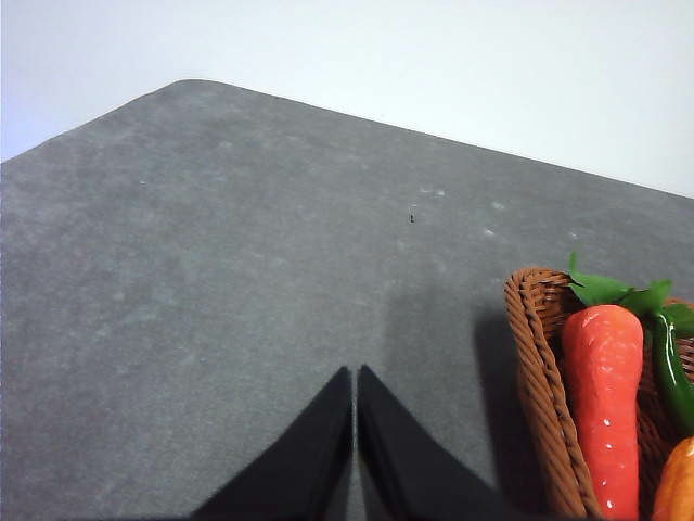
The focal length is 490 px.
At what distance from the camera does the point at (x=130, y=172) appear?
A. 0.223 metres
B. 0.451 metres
B.
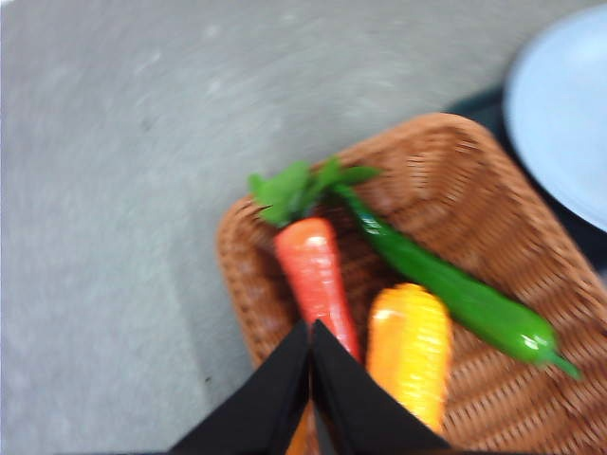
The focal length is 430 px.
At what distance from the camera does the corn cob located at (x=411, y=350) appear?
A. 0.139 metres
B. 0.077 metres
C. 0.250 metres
C.
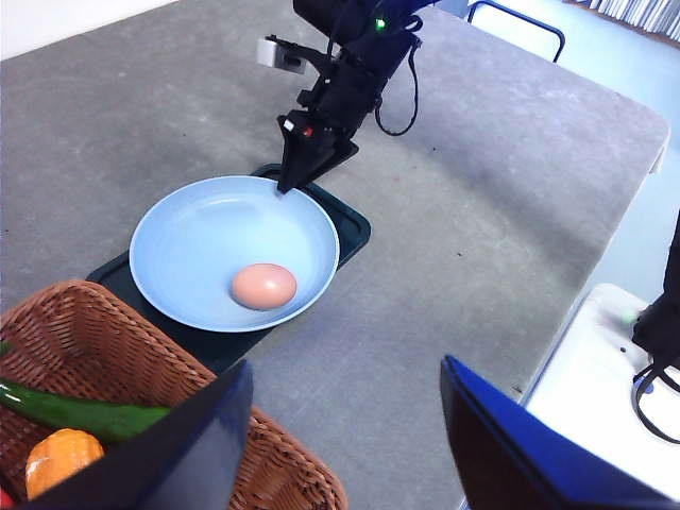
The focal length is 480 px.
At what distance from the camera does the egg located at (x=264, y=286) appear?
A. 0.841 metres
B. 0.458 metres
B.
